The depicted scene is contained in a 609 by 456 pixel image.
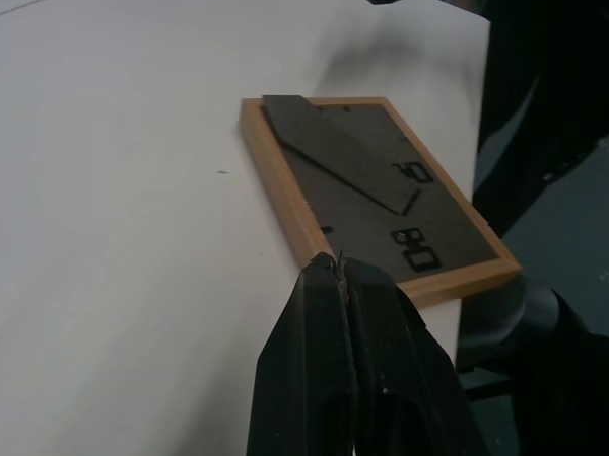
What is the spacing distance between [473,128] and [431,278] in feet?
0.720

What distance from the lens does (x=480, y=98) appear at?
0.409 metres

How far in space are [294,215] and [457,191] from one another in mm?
117

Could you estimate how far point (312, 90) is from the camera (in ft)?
1.131

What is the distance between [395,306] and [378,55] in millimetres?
397

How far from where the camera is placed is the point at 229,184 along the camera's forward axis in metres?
0.248

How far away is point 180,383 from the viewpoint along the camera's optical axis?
16.3 centimetres

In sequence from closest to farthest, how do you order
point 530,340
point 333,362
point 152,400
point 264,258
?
1. point 333,362
2. point 152,400
3. point 264,258
4. point 530,340

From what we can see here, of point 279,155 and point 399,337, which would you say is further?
point 279,155

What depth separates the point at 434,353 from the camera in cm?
6.7

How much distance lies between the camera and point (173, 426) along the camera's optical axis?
0.498 feet

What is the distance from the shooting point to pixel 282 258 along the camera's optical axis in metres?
0.220

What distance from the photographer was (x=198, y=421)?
155 mm

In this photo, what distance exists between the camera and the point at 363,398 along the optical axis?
2.43 inches

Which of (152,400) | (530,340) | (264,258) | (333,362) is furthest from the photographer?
(530,340)

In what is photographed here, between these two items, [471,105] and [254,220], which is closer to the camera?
[254,220]

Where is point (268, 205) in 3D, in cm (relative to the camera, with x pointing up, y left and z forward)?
(1.4, 2.2, 24.5)

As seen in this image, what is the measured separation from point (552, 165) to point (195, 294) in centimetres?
90.6

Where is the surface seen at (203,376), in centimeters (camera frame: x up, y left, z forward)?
(-6.3, 4.3, 16.7)

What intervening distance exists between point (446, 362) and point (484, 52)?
22.77 inches

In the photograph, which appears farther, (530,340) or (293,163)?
(530,340)

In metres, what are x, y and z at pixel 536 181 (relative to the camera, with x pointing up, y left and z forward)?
(0.103, -0.515, 0.886)

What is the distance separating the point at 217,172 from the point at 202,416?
0.479 feet
